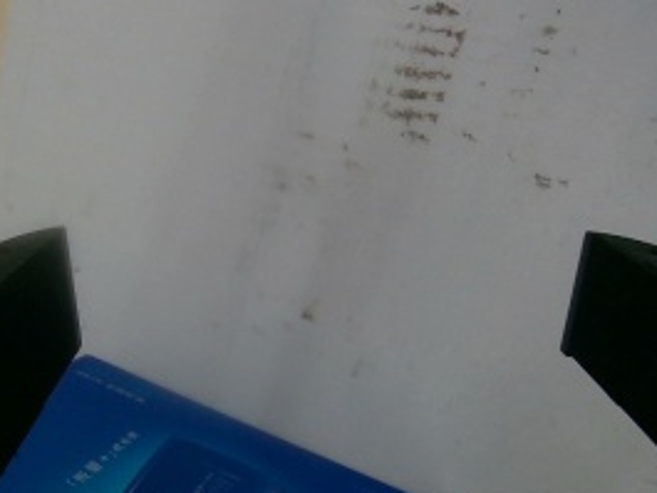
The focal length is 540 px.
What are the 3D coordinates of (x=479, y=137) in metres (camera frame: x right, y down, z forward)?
(0.078, -0.057, 0.290)

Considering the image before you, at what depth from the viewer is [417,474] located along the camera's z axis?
31.5 centimetres

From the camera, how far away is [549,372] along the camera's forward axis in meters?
0.298

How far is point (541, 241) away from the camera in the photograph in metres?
0.291

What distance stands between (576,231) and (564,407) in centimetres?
9.3

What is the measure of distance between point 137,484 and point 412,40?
26.0 centimetres

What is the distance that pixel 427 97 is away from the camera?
0.291 metres

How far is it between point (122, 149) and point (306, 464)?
217mm

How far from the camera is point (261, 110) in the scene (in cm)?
30.5

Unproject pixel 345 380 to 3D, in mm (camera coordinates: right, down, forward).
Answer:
(9, 77, 315)

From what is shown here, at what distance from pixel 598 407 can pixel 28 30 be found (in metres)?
0.400

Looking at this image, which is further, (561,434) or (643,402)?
(561,434)

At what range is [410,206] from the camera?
299 mm

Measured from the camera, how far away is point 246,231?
0.314 meters

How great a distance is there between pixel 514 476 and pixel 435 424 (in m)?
0.049

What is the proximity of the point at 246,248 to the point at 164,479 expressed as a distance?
0.131 metres

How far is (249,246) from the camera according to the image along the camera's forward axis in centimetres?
31.5

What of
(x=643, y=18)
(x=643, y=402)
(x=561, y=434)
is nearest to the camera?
(x=643, y=402)

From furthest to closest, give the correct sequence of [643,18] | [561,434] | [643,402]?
[561,434], [643,18], [643,402]

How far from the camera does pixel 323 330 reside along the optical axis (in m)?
0.314

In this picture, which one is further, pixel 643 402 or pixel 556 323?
pixel 556 323

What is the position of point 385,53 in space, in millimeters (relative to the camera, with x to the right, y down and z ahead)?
(30, -104, 291)

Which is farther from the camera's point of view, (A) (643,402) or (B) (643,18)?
(B) (643,18)
